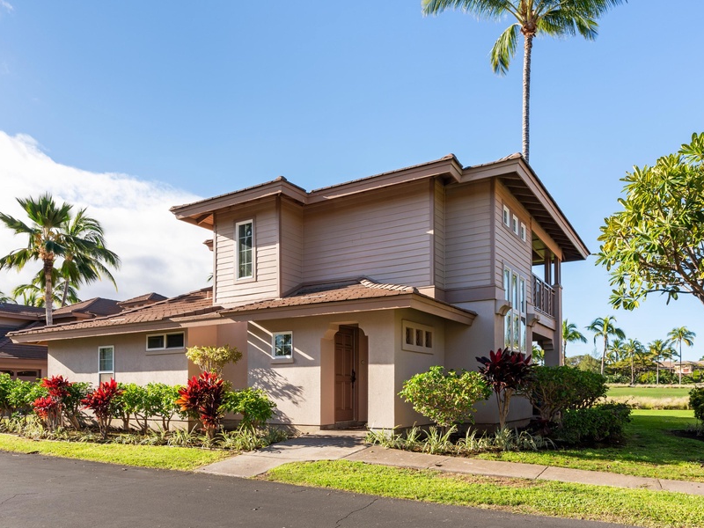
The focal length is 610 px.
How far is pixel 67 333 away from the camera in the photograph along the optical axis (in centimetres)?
1756

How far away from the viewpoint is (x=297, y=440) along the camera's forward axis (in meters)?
12.5

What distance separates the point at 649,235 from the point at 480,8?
15.5m

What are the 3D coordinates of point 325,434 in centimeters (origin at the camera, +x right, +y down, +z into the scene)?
(-58, 366, 1311)

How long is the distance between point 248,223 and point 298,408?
5.39m

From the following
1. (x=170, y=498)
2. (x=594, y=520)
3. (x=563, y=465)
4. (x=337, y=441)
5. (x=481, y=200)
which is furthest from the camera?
(x=481, y=200)

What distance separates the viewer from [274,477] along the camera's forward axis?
31.2ft

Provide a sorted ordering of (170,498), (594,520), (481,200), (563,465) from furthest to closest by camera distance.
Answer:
(481,200) > (563,465) > (170,498) > (594,520)

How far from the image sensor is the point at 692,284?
37.2 feet

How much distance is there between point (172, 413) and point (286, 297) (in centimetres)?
387

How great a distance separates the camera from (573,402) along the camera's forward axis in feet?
42.4

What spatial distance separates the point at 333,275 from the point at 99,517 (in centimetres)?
940

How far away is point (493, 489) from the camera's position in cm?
825

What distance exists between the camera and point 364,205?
15.7 metres

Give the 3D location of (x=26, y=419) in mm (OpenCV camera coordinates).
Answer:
(-8768, 4189, 16437)

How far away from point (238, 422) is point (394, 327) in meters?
5.19

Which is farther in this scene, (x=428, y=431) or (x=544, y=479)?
(x=428, y=431)

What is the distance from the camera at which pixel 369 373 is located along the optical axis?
12.7 metres

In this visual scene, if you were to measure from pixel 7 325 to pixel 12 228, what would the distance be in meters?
6.51

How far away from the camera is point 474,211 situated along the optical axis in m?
14.7

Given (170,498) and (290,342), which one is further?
(290,342)

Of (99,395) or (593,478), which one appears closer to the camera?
(593,478)

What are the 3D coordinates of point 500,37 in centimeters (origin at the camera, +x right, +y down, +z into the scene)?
(594, -908, 2442)
